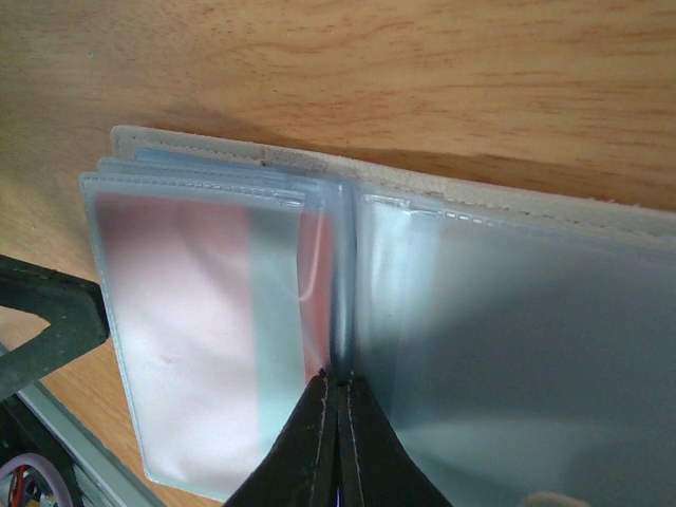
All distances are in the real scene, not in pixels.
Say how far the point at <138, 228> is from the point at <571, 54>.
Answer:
87 mm
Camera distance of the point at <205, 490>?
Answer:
134 mm
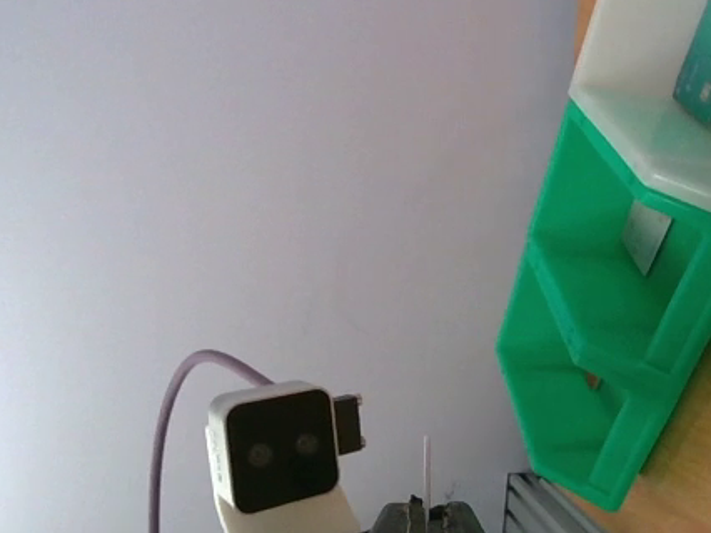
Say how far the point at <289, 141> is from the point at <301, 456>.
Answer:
490 mm
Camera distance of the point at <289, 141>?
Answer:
691 mm
